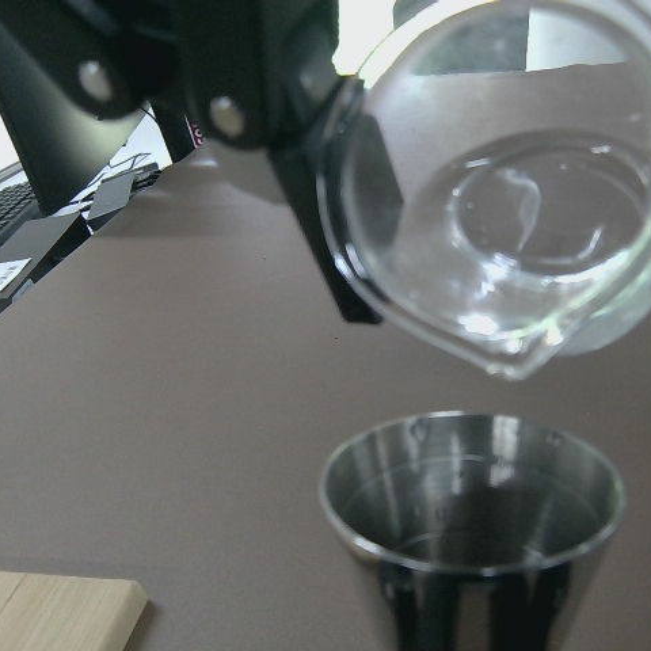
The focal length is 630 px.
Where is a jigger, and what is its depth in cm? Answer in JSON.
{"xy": [471, 503], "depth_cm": 11.8}
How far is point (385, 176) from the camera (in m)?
0.109
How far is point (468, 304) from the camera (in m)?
0.115
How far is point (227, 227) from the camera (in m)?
0.694
